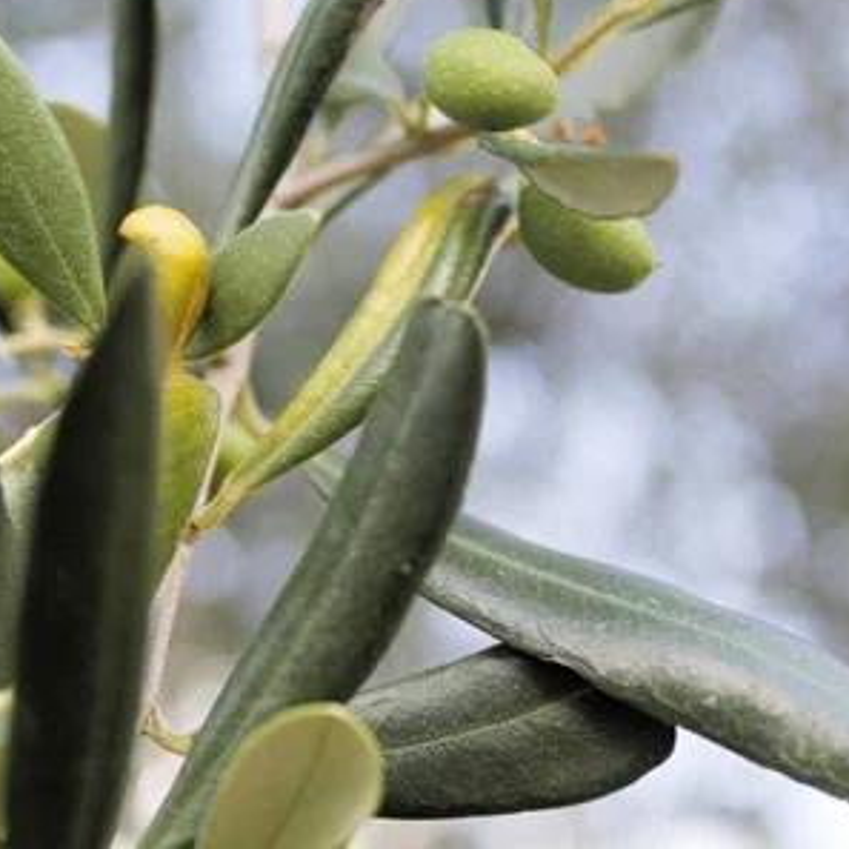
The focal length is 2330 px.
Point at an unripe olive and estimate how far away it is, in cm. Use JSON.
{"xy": [584, 244], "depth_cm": 25.0}
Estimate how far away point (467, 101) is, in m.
0.245
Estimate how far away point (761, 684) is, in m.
0.210
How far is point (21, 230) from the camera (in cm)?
23.1
